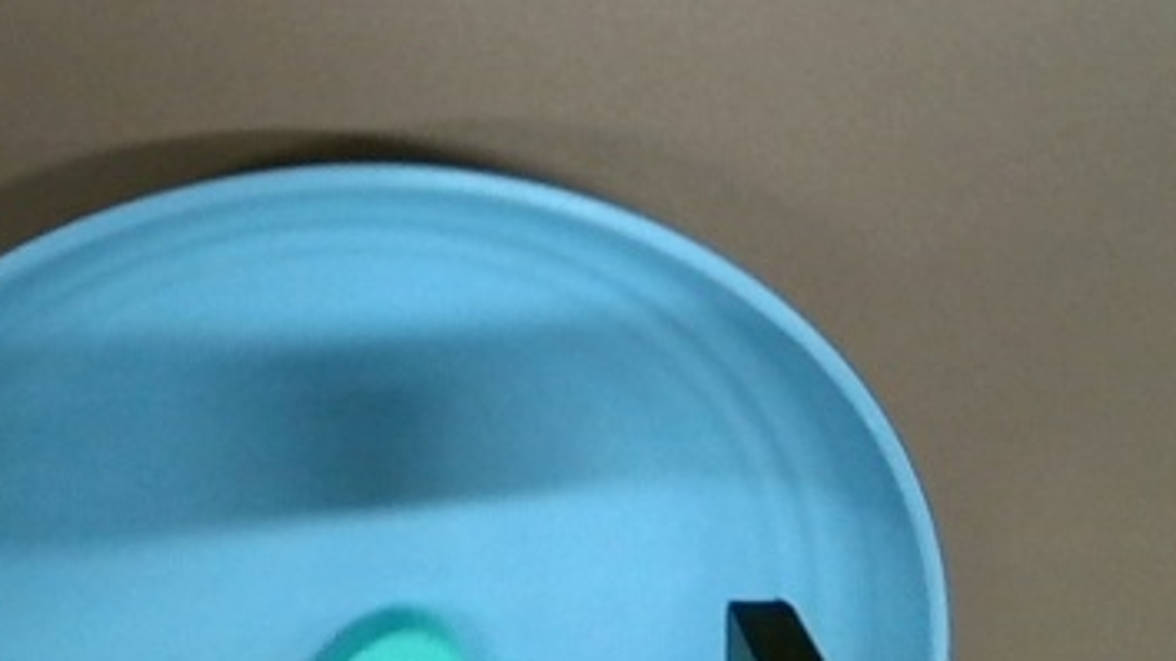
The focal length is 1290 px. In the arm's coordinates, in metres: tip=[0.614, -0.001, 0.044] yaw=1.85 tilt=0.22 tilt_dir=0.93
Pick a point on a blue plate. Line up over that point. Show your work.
Blue plate: pixel (240, 416)
Spot straight below the gripper: (329, 457)
Gap right in the image ~ -0.013 m
Gap up in the image ~ 0.008 m
Image right, in the arm's axes = (cos(yaw), sin(yaw)) = (cos(1.85), sin(1.85)) = (-0.276, 0.961)
Image up, in the arm's axes = (-sin(yaw), cos(yaw)) = (-0.961, -0.276)
Move = gap right * image right + gap up * image up = -0.013 * (-0.276, 0.961) + 0.008 * (-0.961, -0.276) = (-0.004, -0.015) m
New position = tip + move = (0.614, -0.001) + (-0.004, -0.015) = (0.610, -0.016) m
Distance to move = sqrt((-0.004)**2 + (-0.015)**2) = 0.016 m
Lined up to begin with (within 0.02 m)? 0.016 < 0.02, so yes
